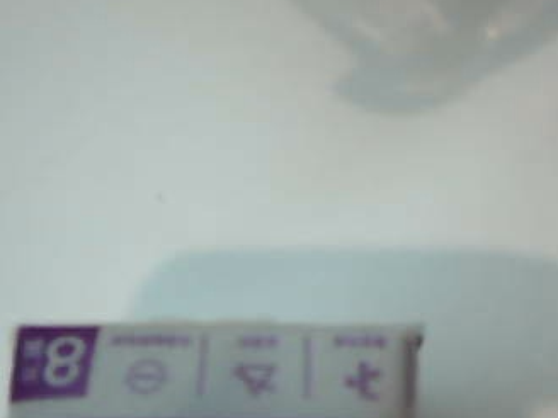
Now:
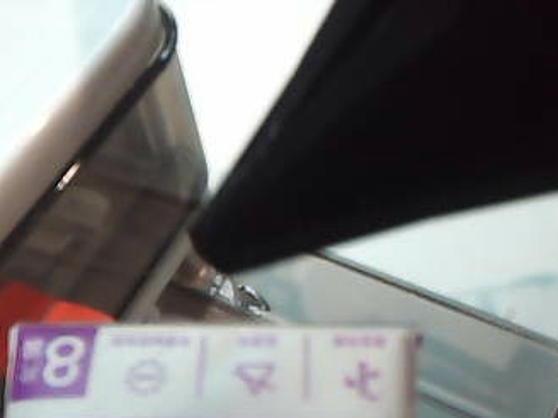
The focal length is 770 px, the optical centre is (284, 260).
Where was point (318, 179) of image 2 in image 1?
out of view
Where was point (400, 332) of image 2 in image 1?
moved
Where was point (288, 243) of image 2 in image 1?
out of view
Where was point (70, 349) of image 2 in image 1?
moved
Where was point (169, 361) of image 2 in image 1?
moved
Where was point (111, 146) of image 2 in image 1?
out of view
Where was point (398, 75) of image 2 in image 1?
out of view
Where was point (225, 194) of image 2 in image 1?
out of view
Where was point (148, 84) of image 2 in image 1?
out of view
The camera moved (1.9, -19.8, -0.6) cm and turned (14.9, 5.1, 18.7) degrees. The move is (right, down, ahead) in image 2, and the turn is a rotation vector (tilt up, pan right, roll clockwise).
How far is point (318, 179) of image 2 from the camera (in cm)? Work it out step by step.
Match in image 1: out of view, so can't triangulate
Estimated depth ≈ 13.6 cm
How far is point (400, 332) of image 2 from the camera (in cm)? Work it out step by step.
Match in image 1: it moved, so can't triangulate
Estimated depth ≈ 9.7 cm
